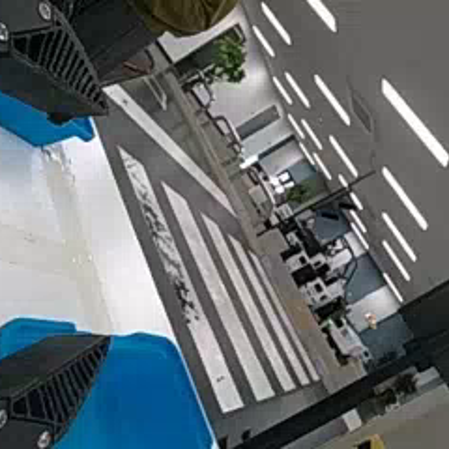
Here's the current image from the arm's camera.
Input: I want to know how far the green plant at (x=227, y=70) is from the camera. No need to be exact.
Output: roughly 808 cm
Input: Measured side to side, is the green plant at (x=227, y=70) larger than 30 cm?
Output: yep
